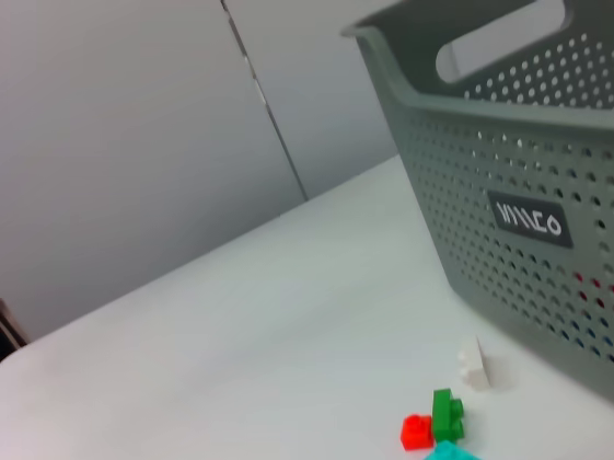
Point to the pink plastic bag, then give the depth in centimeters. Not in the image.
Where in the image can you see a white block? (473,363)
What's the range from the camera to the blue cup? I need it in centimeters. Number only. Blue cup not visible.
